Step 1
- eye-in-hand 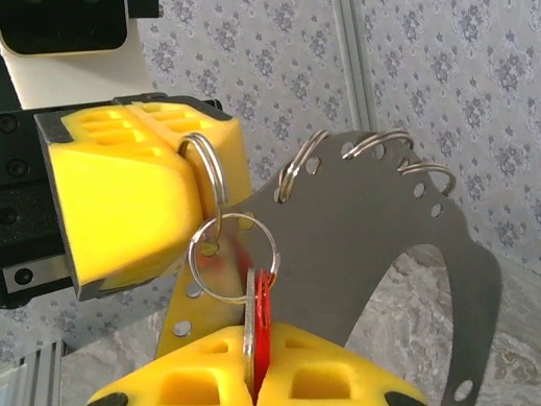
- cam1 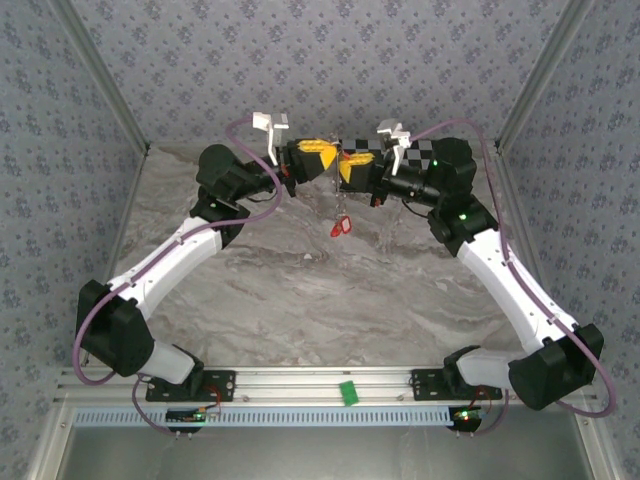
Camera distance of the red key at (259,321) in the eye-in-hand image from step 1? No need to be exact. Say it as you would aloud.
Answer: Three inches.
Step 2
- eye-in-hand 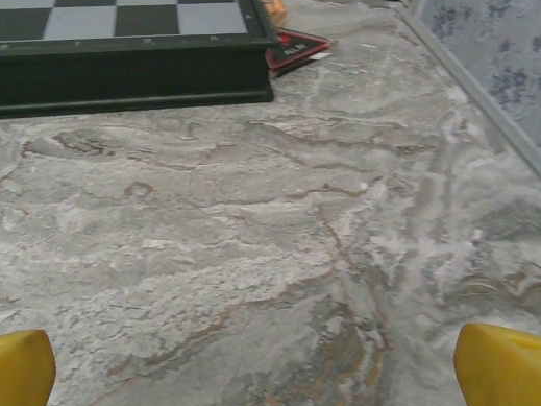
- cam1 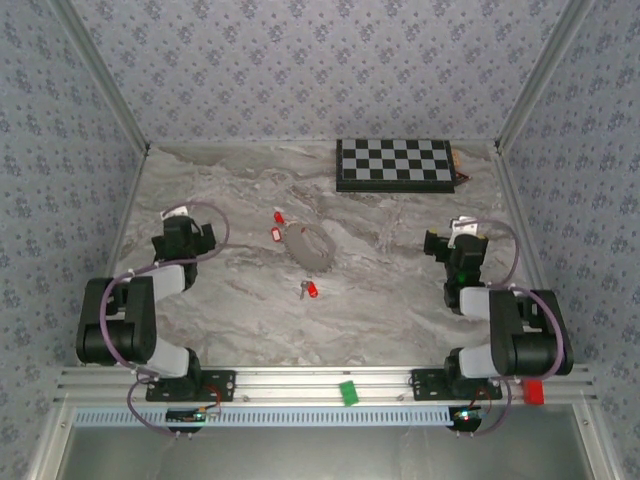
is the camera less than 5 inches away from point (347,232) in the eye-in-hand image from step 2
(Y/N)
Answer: N.
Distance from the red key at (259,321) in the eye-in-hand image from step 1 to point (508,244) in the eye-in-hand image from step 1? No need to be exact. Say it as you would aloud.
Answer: Twenty-eight inches.
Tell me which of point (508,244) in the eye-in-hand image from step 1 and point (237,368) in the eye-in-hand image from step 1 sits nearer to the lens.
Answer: Point (237,368) in the eye-in-hand image from step 1.
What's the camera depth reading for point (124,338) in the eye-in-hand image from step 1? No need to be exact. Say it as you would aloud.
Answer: Twenty-eight inches.
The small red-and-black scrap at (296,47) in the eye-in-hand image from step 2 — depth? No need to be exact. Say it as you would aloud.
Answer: Twelve inches.
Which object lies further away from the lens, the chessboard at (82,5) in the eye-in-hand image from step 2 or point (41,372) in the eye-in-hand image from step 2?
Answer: The chessboard at (82,5) in the eye-in-hand image from step 2.
